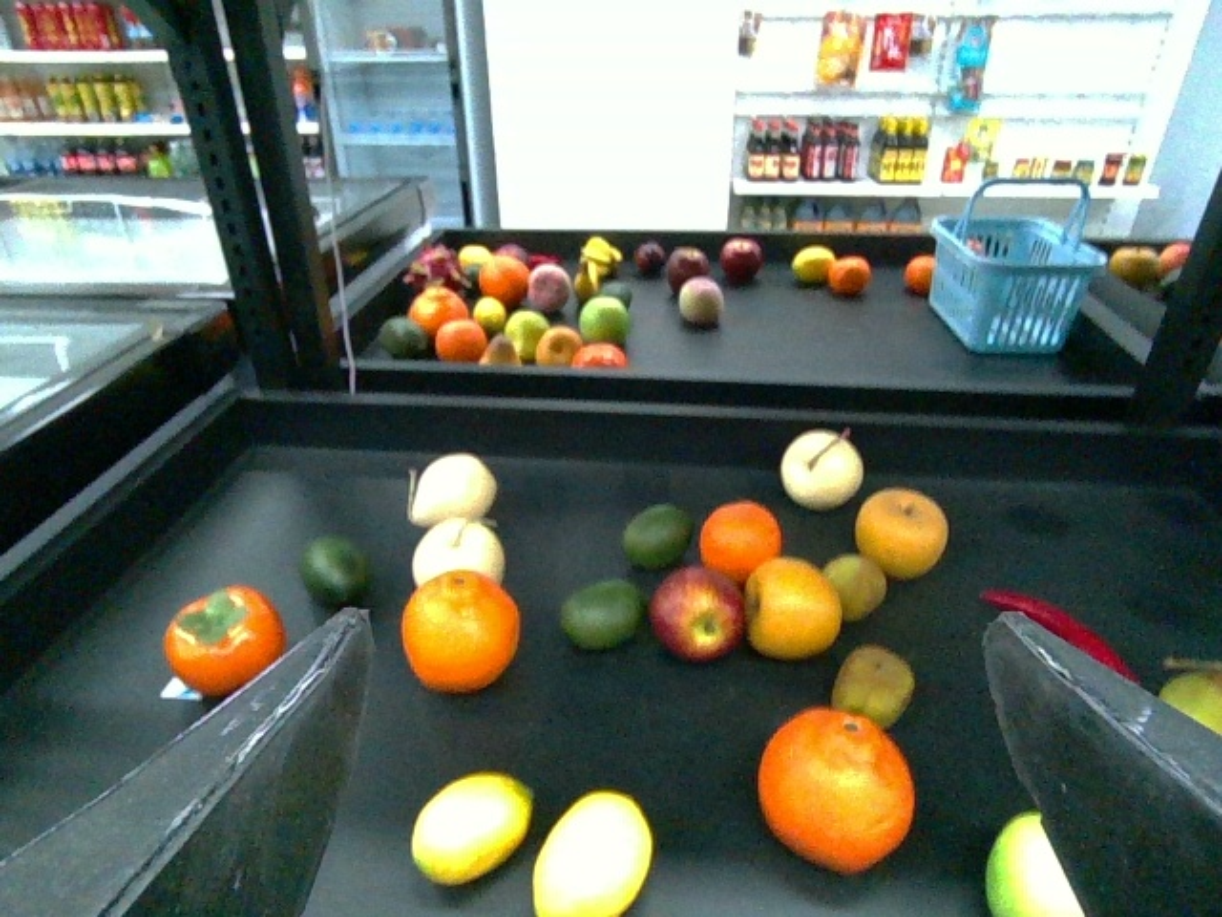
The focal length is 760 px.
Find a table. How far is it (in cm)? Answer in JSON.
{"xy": [631, 736], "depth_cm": 59.4}
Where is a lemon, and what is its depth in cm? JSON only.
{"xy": [592, 854], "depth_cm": 46.0}
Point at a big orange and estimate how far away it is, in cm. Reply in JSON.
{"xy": [835, 788], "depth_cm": 47.4}
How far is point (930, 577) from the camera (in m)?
0.752
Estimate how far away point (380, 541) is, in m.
0.823
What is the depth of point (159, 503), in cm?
82.6
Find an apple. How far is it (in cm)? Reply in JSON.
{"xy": [697, 612], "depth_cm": 63.7}
